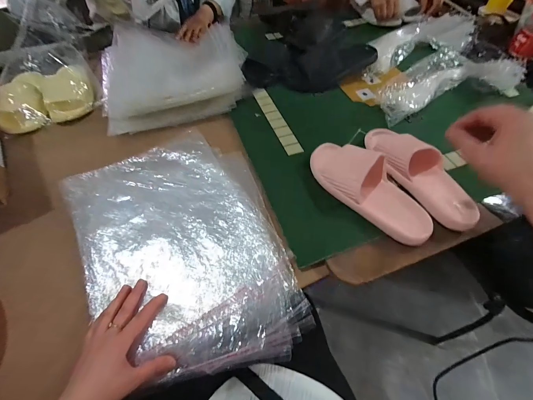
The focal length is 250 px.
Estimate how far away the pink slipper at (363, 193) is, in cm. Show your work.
Edges: (317, 147), (433, 230)
Physical size parallel to the image plane ≈ 26.9 cm
Apparent size = sqrt((433 - 317)^2 + (230 - 147)^2) = 143 px
Distance = focal length * physical size / apparent size = 250 * 26.9 / 143 = 47.0 cm
